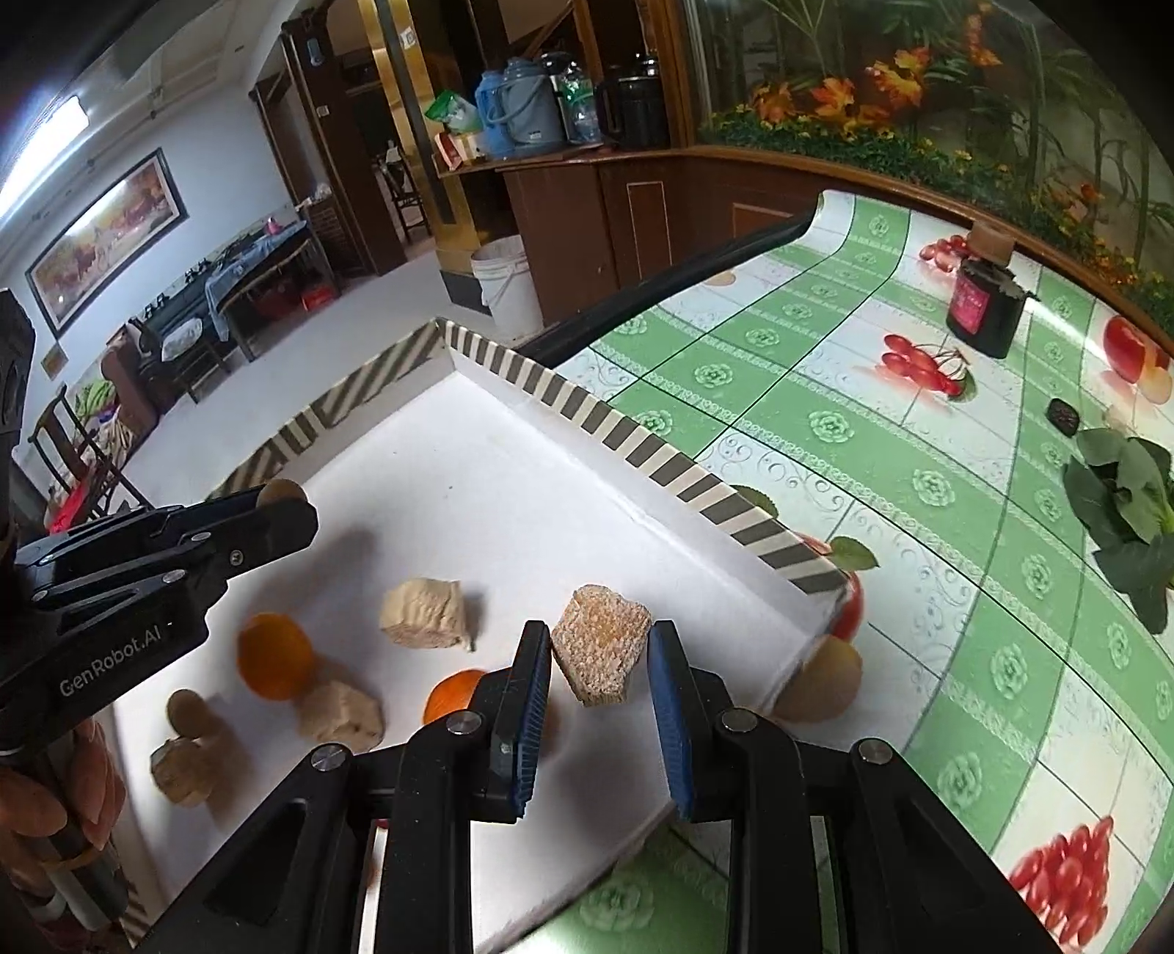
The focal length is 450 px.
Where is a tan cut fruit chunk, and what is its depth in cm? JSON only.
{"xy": [599, 644], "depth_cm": 11.7}
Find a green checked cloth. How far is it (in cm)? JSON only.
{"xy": [916, 478], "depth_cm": 16.6}
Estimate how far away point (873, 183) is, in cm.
62.5
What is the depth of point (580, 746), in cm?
12.8
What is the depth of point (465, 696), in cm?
11.7
